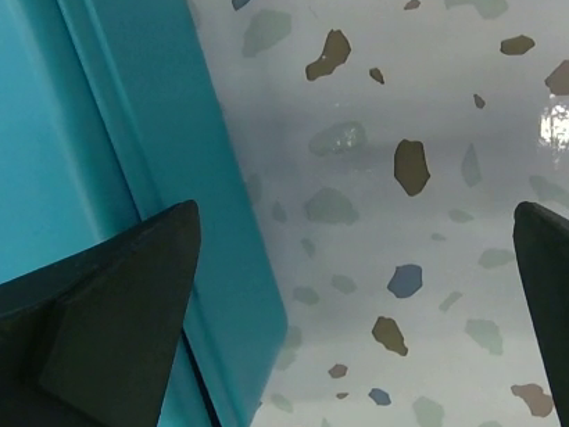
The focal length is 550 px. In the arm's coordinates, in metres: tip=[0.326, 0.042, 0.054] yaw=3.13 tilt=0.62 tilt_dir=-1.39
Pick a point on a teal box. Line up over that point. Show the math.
Teal box: at (17, 115)
Where the gripper would land: (374, 168)
Offset right in the picture ≈ -0.074 m
Offset up in the picture ≈ 0.032 m
Picture right, in the arm's axes = (cos(yaw), sin(yaw)) = (cos(3.13), sin(3.13)) = (-1.000, 0.012)
Picture up, in the arm's axes = (-sin(yaw), cos(yaw)) = (-0.012, -1.000)
Move = offset right × picture right + offset up × picture up = -0.074 × (-1.000, 0.012) + 0.032 × (-0.012, -1.000) = (0.074, -0.033) m
Target = tip + move = (0.326, 0.042) + (0.074, -0.033) = (0.400, 0.009) m
Length of the move = √(0.074² + (-0.033)²) = 0.081 m
Lined up already (within 0.02 m)? 0.081 ≥ 0.02, so no
